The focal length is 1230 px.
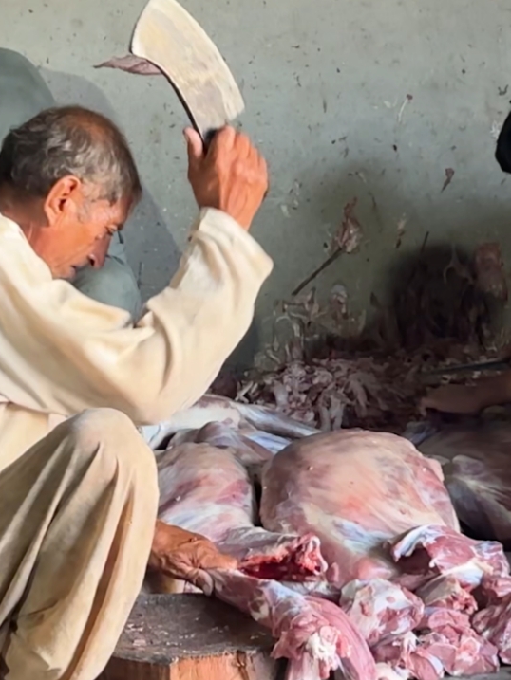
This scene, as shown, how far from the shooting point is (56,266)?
7.16 ft

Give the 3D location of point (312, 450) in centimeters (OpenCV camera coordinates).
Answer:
(13, 26, 290)

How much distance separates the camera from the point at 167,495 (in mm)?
2819

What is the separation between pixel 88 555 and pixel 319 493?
3.06 ft

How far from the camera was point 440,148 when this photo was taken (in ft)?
11.3

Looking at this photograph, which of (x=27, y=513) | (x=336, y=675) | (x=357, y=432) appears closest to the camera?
(x=27, y=513)

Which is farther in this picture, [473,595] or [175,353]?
[473,595]

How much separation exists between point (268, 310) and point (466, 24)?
3.19ft

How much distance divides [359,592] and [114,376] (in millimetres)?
847

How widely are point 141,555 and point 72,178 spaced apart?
667 mm

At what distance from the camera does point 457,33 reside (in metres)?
3.38

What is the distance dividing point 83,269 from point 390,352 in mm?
1072

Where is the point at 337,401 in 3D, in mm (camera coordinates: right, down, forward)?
(223, 166, 3370)

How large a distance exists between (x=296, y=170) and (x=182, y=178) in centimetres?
33

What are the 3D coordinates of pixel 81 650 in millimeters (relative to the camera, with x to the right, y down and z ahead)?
(-278, 492, 1990)

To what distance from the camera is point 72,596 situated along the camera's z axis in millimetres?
1957

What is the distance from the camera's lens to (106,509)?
1.93 meters

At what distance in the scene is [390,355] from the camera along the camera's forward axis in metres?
3.45

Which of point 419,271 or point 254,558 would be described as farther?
point 419,271

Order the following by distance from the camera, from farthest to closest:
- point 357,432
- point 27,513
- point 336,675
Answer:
point 357,432 → point 336,675 → point 27,513

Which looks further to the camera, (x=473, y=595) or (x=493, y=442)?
(x=493, y=442)

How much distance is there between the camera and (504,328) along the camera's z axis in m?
3.44

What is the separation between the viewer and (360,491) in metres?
2.80
